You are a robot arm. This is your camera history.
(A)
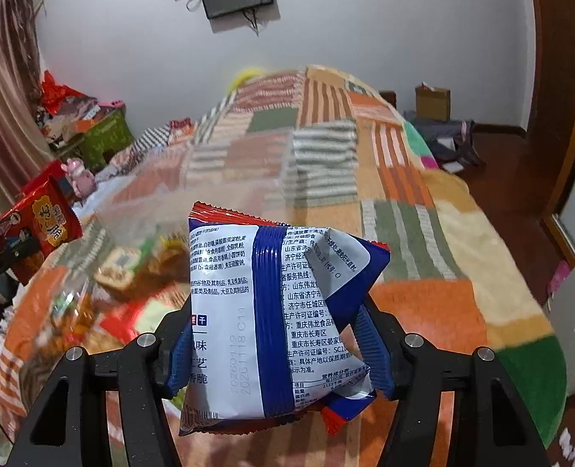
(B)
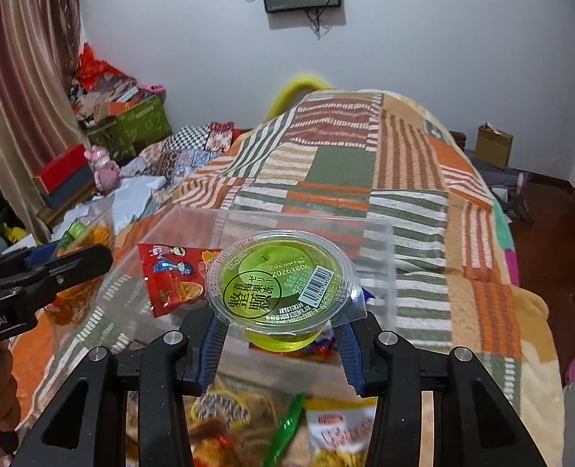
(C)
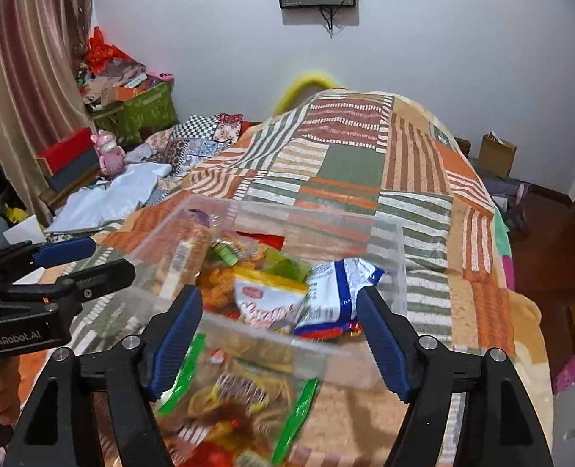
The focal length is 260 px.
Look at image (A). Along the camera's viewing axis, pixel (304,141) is 45 cm out.
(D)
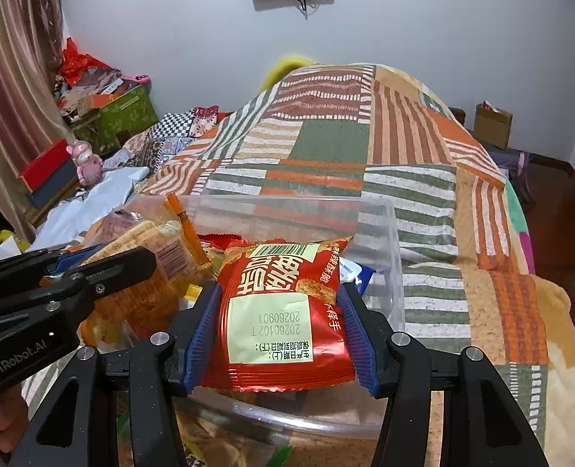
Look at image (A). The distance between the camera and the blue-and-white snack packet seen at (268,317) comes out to 8 cm.
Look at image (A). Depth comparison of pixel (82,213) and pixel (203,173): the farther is pixel (82,213).
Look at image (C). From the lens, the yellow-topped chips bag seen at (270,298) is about 21 cm away.
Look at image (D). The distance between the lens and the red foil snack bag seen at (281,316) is 10 cm.
